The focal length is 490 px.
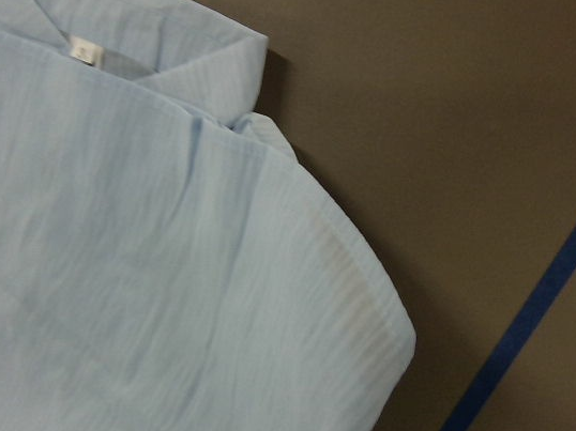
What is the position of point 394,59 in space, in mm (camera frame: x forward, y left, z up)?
(265, -57, 84)

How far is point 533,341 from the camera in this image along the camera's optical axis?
0.812 ft

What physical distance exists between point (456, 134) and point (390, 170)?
38 mm

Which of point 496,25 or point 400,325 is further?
point 496,25

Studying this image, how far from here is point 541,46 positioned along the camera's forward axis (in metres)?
0.24

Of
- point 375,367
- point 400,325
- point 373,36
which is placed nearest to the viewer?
point 375,367

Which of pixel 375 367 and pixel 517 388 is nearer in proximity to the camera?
pixel 375 367

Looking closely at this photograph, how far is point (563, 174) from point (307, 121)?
0.434 feet

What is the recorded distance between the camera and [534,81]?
246 millimetres

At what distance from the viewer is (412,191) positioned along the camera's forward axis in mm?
264

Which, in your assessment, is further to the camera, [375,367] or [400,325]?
[400,325]

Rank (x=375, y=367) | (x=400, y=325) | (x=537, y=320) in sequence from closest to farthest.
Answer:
1. (x=375, y=367)
2. (x=400, y=325)
3. (x=537, y=320)

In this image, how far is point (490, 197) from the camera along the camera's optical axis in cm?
25.2

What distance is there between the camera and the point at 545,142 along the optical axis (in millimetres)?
245

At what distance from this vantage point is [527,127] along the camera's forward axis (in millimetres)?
247

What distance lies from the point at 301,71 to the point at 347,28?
0.111 ft

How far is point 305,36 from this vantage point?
0.915ft

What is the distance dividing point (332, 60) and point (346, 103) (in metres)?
0.03

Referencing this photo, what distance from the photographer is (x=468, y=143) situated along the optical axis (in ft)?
0.84

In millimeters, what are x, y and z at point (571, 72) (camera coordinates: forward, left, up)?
(242, -137, 70)

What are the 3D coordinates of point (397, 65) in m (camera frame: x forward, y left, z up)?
(0.265, -0.058, 0.080)

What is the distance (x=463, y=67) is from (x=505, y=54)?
21mm

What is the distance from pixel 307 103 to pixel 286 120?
1.5 cm
